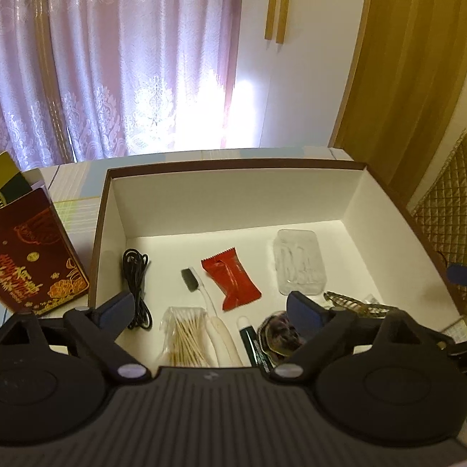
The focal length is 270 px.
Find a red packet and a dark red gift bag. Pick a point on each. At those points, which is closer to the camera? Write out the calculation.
Red packet: pixel (230, 283), depth ≈ 30.7 cm
Dark red gift bag: pixel (19, 259), depth ≈ 19.3 cm
Compare the depths: 19.3 < 30.7
Answer: dark red gift bag
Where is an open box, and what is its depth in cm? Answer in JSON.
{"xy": [235, 165], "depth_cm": 30.6}
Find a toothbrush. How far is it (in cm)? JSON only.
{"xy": [220, 339], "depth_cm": 26.9}
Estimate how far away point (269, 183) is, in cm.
33.1
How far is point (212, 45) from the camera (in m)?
1.06
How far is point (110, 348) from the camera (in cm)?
6.8
